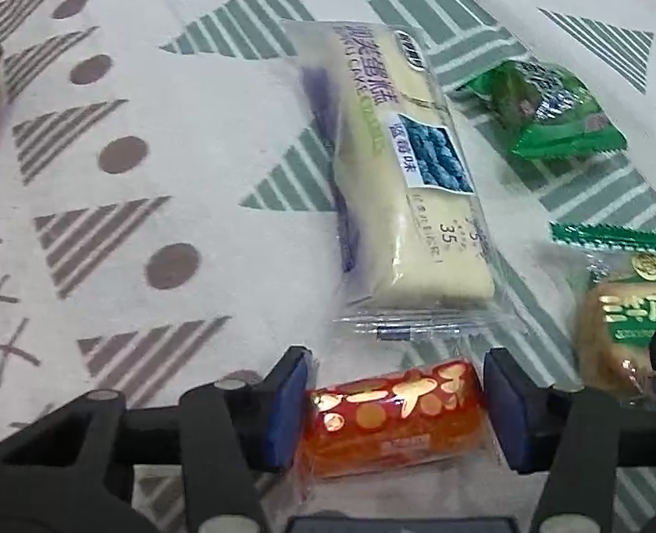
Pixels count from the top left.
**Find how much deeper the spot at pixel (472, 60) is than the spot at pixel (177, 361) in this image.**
0.08 metres farther.

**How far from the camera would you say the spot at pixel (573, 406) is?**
Approximately 0.09 metres.

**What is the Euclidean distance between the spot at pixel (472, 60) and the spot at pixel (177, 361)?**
My estimate is 0.18 metres.

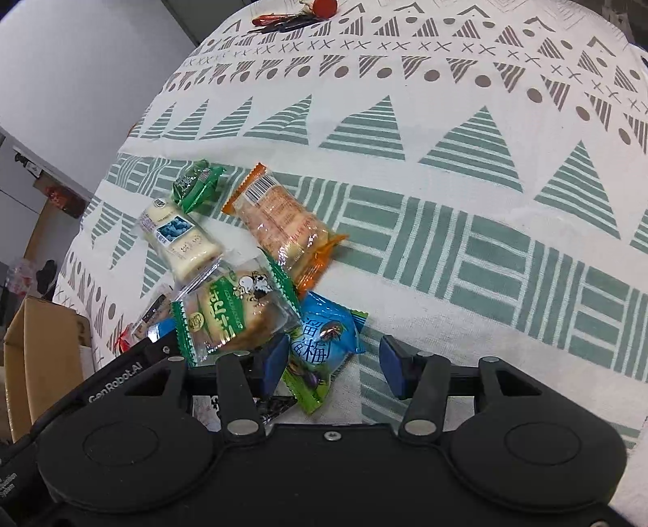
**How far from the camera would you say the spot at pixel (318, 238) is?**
Approximately 0.19 metres.

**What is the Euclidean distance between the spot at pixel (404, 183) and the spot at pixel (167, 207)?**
My estimate is 0.22 metres.

